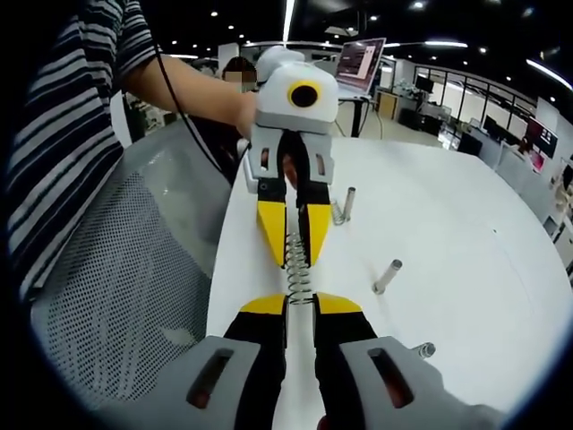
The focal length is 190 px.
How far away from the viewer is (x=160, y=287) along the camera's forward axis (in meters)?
0.167

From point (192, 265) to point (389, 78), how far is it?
6395 mm

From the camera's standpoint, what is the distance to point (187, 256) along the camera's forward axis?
0.748ft

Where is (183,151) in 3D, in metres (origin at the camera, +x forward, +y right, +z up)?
(0.271, -0.188, 0.104)

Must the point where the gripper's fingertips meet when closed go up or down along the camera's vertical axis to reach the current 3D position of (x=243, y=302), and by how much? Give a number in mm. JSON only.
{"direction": "down", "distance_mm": 40}

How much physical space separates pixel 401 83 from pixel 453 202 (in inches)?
223.56

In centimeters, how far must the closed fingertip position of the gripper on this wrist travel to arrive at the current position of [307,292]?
0.8

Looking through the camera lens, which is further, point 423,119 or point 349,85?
point 423,119

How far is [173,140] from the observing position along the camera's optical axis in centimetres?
24.8

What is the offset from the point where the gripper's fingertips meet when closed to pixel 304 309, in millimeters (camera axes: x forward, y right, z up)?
(64, 8, -44)

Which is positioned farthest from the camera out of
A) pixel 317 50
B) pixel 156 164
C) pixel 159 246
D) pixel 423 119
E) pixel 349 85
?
pixel 317 50

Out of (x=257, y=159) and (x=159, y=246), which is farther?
(x=159, y=246)

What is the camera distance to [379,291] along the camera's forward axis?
20.0cm

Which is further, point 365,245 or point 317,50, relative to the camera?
point 317,50

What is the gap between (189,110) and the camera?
0.748 feet

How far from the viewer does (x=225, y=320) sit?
175mm

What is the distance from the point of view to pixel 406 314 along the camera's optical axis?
172 mm

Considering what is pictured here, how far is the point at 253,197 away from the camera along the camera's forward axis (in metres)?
0.346

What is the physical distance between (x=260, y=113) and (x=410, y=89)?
564.7 cm

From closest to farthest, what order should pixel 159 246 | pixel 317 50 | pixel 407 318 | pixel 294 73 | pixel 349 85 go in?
pixel 294 73 < pixel 407 318 < pixel 159 246 < pixel 349 85 < pixel 317 50

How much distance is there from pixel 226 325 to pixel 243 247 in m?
0.114

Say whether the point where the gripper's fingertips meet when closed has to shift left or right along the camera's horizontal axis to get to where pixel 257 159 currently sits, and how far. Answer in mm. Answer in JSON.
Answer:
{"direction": "left", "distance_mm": 35}

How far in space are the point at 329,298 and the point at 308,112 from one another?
0.484 feet

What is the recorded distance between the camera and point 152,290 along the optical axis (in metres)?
0.154

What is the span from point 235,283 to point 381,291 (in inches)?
7.02

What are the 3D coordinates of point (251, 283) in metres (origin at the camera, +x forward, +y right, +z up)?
(0.214, -0.052, -0.085)

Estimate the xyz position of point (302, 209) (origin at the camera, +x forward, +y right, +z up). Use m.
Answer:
(0.156, 0.007, 0.003)
